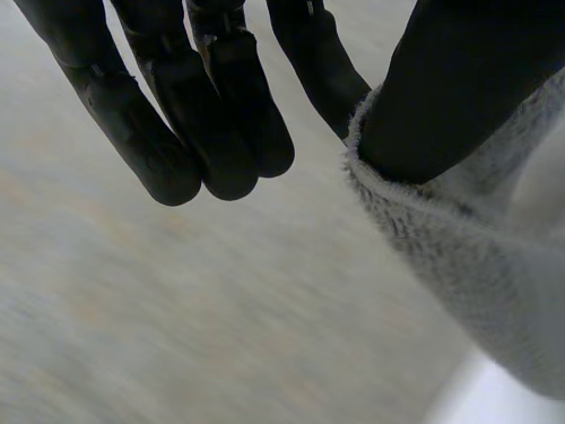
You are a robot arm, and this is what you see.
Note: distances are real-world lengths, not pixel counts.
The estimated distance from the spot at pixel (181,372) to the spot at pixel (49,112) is 33.3 cm.
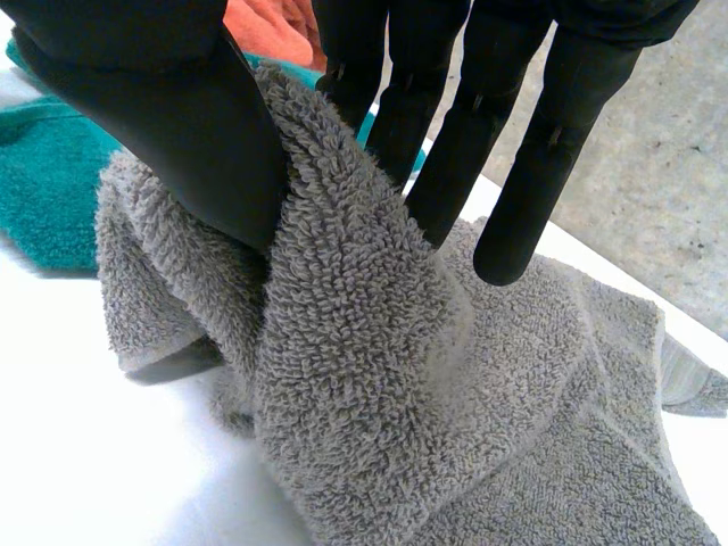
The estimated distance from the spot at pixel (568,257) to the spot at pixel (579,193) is 13.1 cm.
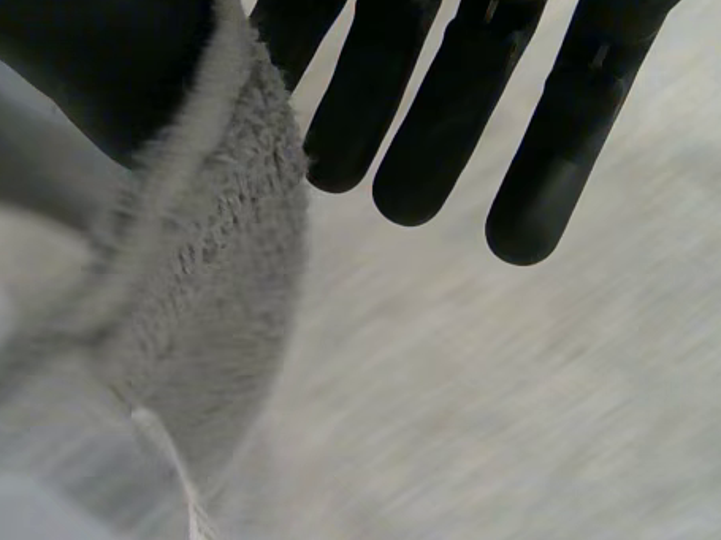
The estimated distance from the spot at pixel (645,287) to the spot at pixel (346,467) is 28.1 cm.
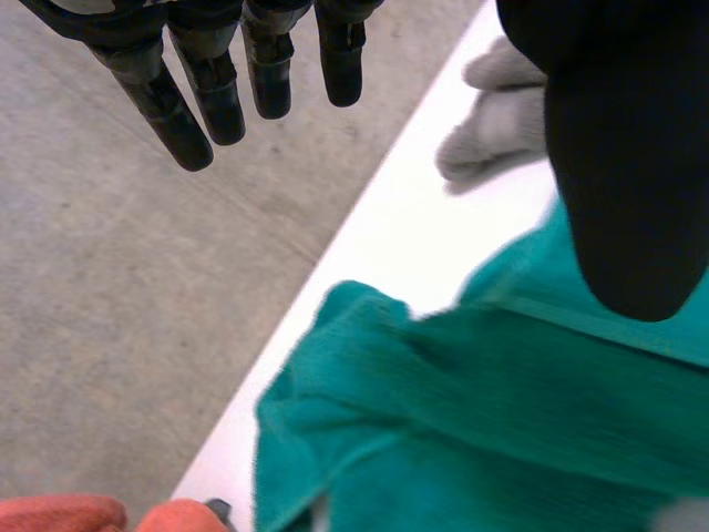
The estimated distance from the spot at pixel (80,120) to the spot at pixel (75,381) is 32.0 cm.
